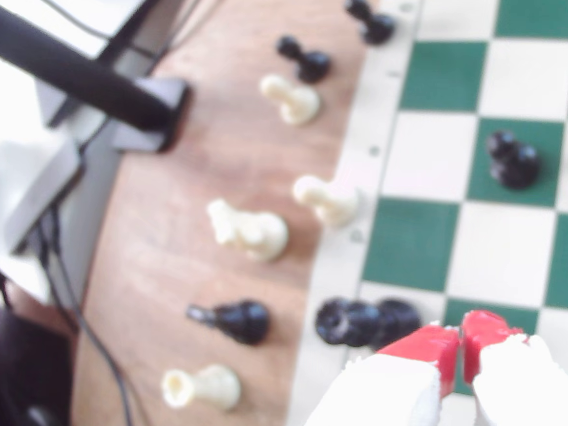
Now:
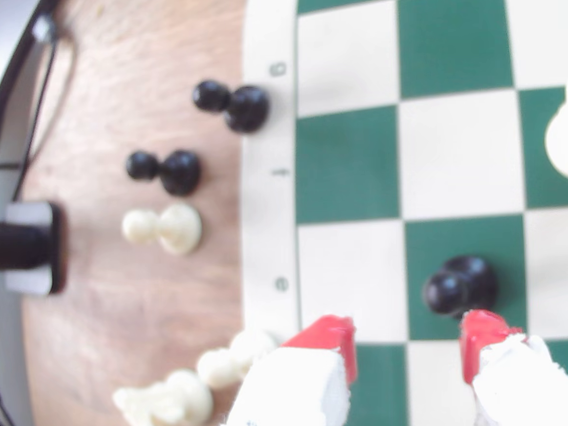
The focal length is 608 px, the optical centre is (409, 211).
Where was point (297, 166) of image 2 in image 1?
[407, 72]
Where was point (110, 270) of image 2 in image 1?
[225, 135]
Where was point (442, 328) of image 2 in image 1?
[491, 194]
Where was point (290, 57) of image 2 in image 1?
[417, 1]
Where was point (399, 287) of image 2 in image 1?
[465, 161]
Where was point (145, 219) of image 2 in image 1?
[282, 82]
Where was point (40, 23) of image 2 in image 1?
out of view
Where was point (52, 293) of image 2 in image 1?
[159, 152]
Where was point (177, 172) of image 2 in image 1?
[311, 64]
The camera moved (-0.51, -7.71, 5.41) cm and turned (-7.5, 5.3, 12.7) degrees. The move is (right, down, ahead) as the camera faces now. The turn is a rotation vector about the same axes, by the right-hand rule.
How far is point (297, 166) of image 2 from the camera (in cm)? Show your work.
Match in image 1: (407, 72)
Lens distortion: small
Corrected for the turn = (407, 72) rotated by (7.5, -5.3, -12.7) degrees = (309, -5)
Disparity in y = -5 - 166 = -171 px
Pixels from centre = -5 - 211 = -216 px
Depth = (focal length · move down - pixels from centre · move ahead) / disparity = (608 · (-7.71) - (-216) · 5.41) / (-171) = (-4687.68 - (-1168.56)) / (-171) = -3519.12 / (-171) = 20.6 cm
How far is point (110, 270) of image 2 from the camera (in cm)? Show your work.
Match in image 1: (225, 135)
Lens distortion: too large to triangulate
Depth by eye ≈ 22.5 cm
